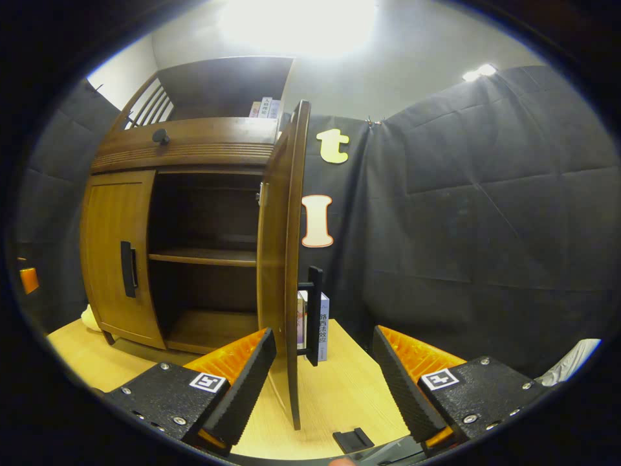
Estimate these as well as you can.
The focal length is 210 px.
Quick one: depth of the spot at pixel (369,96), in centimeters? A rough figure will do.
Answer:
About 122 centimeters
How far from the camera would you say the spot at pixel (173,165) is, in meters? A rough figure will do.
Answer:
About 0.39 meters
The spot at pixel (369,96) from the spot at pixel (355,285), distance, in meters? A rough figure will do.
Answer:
About 1.54 meters
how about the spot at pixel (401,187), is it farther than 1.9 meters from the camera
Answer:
No
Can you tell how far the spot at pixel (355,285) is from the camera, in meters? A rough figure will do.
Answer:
About 1.04 meters
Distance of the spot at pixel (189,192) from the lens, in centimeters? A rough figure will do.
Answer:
About 67 centimeters
